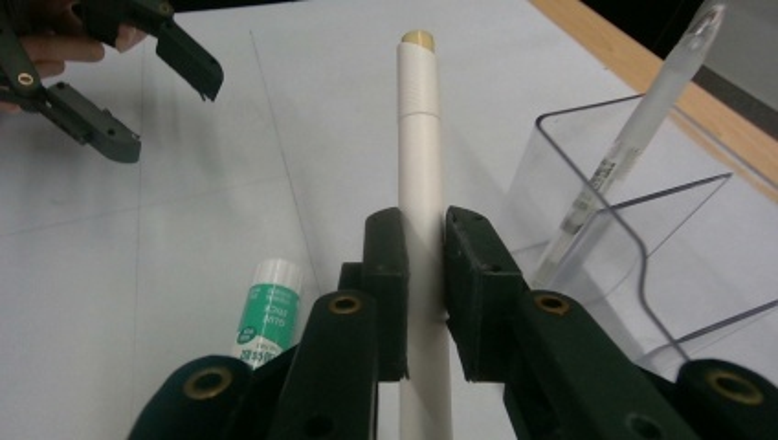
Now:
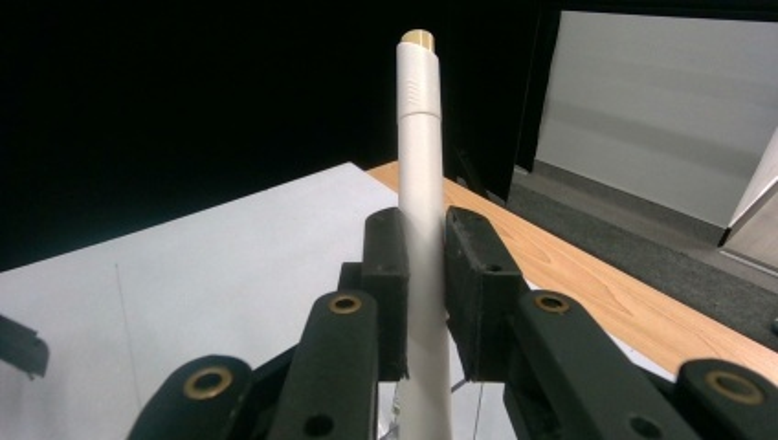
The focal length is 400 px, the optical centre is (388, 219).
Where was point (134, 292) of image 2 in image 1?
[272, 60]
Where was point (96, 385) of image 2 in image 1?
[244, 133]
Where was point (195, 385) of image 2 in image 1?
on the gripper
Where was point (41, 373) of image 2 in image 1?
[215, 94]
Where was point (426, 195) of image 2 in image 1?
moved
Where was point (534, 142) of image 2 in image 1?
[685, 25]
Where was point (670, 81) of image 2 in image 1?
out of view
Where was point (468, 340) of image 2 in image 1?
on the gripper
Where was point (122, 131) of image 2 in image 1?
out of view
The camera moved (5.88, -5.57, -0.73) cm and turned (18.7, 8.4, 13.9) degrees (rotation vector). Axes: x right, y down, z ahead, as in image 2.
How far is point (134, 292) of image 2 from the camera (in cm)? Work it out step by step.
Match in image 1: (272, 60)
Lens distortion: small
Without the rotation = (272, 60) rotated by (-18.7, -8.4, -13.9) degrees = (195, 231)
Parallax in x = 195 - 134 = 61 px
Pixels from centre = 195 - 388 = -193 px
Depth = (focal length * move right - pixels from centre * move ahead) / parallax = (400 * 5.88 - (-193) * (-0.73)) / 61 = (2352 - 140.89) / 61 = 2211.11 / 61 = 36.2 cm
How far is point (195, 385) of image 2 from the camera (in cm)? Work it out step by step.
Match in image 1: it moves with the camera, so can't triangulate
Depth by eye ≈ 5.4 cm
